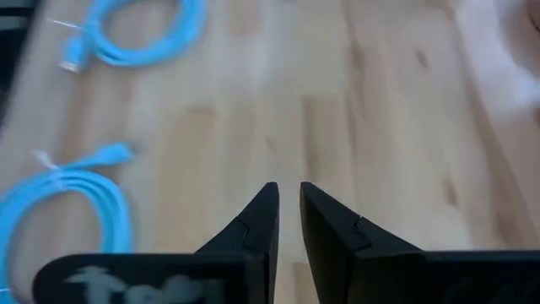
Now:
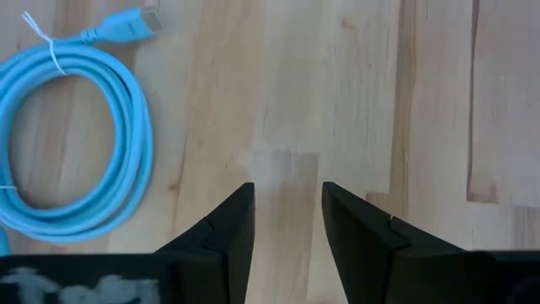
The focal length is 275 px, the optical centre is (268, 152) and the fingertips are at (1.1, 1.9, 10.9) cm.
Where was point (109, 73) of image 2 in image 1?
[99, 187]
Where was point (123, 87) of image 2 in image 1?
[110, 196]
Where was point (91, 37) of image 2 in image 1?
[87, 163]
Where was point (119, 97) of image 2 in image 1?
[106, 204]
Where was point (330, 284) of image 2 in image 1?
out of view
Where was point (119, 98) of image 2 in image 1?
[106, 205]
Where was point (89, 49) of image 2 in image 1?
[84, 172]
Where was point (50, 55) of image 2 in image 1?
[55, 178]
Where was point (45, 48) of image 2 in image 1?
[51, 174]
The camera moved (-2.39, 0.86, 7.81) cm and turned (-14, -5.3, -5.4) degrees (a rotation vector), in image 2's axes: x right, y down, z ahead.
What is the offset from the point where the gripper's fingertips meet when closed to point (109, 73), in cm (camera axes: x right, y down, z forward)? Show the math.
In image 1: (99, 187)
Lens distortion: small
Without the rotation = (99, 187) rotated by (14, 5.3, 5.4) degrees = (132, 105)
Disparity in y = 105 - 73 = 32 px
Pixels from centre = 105 - 152 = -47 px
Depth = (focal length * move down - pixels from centre * move ahead) / disparity = (275 * 0.86 - (-47) * 7.81) / 32 = (236.5 - (-367.07)) / 32 = 603.57 / 32 = 18.9 cm
Right of the camera ≈ -11.1 cm
Down from the camera ≈ -5.5 cm
From the fingertips = (right, down, depth) - fingertips = (-11.1, -5.5, 18.9) - (1.1, 1.9, 10.9) = (-12.2, -7.4, 8.0) cm
Between the fingers? no
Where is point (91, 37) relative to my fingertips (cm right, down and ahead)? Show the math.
In image 1: (87, 163)
Lens distortion: small
Without the rotation = (87, 163) rotated by (14, 5.3, 5.4) degrees = (120, 81)
Disparity in y = 81 - 37 = 44 px
Pixels from centre = 81 - 152 = -71 px
Depth = (focal length * move down - pixels from centre * move ahead) / disparity = (275 * 0.86 - (-71) * 7.81) / 44 = (236.5 - (-554.51)) / 44 = 791.01 / 44 = 18.0 cm
Right of the camera ≈ -11.8 cm
Down from the camera ≈ -7.6 cm
From the fingertips = (right, down, depth) - fingertips = (-11.8, -7.6, 18.0) - (1.1, 1.9, 10.9) = (-12.9, -9.5, 7.1) cm
Between the fingers? no
